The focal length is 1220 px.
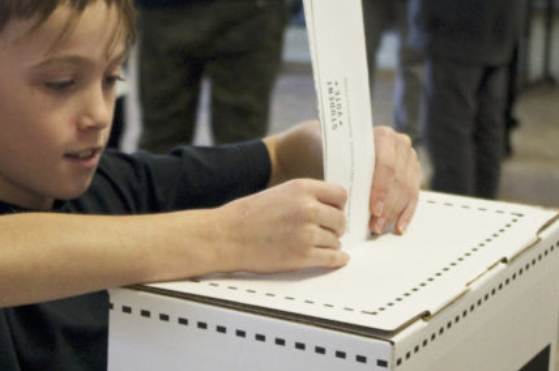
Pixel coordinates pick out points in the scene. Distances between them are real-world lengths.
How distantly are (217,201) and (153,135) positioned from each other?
144 cm

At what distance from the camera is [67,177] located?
107cm

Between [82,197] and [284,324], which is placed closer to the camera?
[284,324]

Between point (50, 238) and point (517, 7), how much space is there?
2.14m

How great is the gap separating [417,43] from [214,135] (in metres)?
0.54

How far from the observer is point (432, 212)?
109 cm

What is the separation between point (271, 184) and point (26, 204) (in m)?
0.31

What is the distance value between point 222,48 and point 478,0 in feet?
1.93

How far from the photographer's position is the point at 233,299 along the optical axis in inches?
33.5

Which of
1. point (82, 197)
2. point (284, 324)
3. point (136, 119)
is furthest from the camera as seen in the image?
point (136, 119)

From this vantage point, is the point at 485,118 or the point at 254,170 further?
the point at 485,118

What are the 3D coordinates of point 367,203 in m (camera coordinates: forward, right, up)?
(0.99, 0.07, -0.01)

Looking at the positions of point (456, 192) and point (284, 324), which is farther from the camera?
point (456, 192)

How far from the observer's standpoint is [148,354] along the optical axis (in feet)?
2.92

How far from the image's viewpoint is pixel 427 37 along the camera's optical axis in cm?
290

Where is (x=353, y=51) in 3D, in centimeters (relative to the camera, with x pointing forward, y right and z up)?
(91, 5, 10)

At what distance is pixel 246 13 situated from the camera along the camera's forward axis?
106 inches

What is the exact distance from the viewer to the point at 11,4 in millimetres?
1026

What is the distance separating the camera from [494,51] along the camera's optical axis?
2.87 metres

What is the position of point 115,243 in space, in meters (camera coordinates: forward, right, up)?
(0.88, -0.12, -0.04)

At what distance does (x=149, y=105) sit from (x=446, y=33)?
0.71 meters

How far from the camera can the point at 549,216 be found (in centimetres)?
107

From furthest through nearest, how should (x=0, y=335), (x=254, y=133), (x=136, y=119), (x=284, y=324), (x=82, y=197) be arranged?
1. (x=136, y=119)
2. (x=254, y=133)
3. (x=82, y=197)
4. (x=0, y=335)
5. (x=284, y=324)
